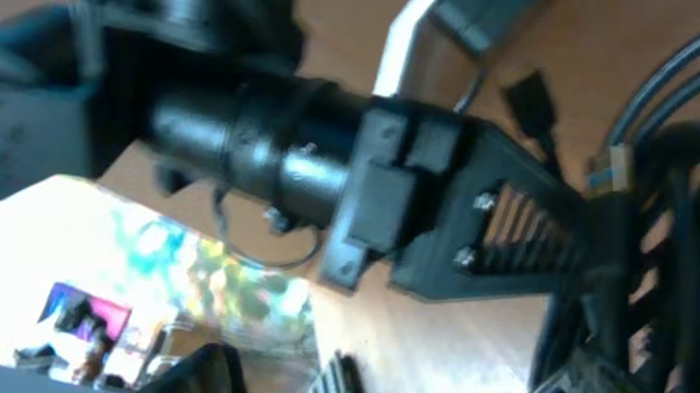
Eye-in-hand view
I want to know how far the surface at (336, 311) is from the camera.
71.6 centimeters
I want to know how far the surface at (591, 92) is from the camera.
42.0 centimeters
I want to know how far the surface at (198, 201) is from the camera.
88.1 centimeters
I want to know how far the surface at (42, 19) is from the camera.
19.6 centimeters
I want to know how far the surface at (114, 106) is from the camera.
19.7 centimeters
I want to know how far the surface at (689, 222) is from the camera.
11.4 centimeters
